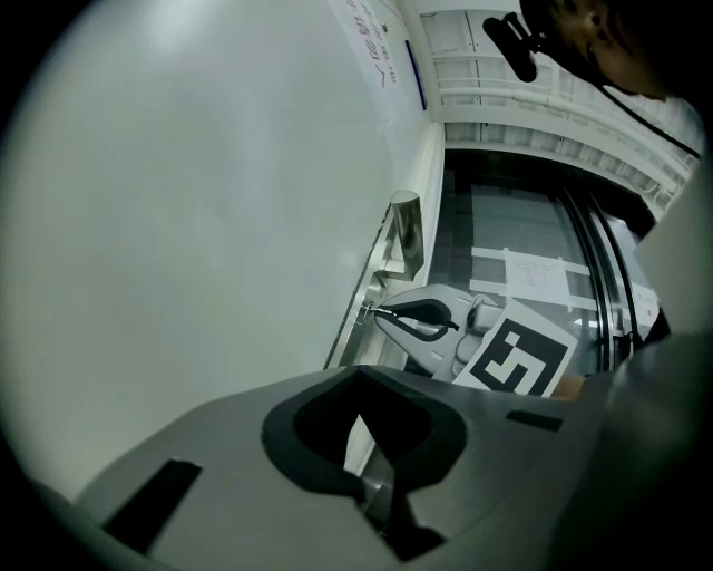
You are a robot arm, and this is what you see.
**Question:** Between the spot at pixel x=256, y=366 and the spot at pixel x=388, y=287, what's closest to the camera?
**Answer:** That would be the spot at pixel x=256, y=366.

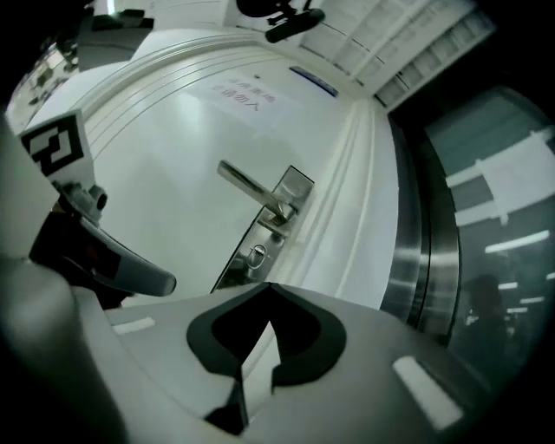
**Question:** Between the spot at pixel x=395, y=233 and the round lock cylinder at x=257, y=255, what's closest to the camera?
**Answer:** That would be the round lock cylinder at x=257, y=255.

